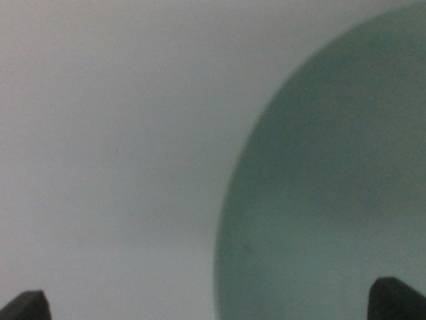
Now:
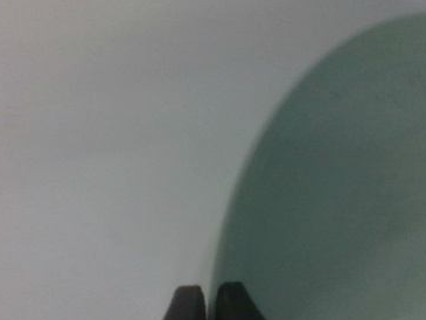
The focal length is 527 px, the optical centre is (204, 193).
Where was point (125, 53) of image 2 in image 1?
out of view
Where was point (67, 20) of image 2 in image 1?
out of view
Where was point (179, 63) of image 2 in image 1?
out of view
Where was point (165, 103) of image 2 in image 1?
out of view
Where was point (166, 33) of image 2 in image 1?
out of view
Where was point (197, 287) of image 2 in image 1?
on the gripper
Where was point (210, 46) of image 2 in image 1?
out of view
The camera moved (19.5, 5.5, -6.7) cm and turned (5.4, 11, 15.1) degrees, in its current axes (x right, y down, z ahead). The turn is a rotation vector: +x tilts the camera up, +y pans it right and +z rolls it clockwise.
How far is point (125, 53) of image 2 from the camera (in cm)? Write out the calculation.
In image 1: out of view, so can't triangulate
Depth by eye ≈ 27.6 cm
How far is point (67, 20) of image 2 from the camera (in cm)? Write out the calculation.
In image 1: out of view, so can't triangulate
Depth by eye ≈ 27.8 cm
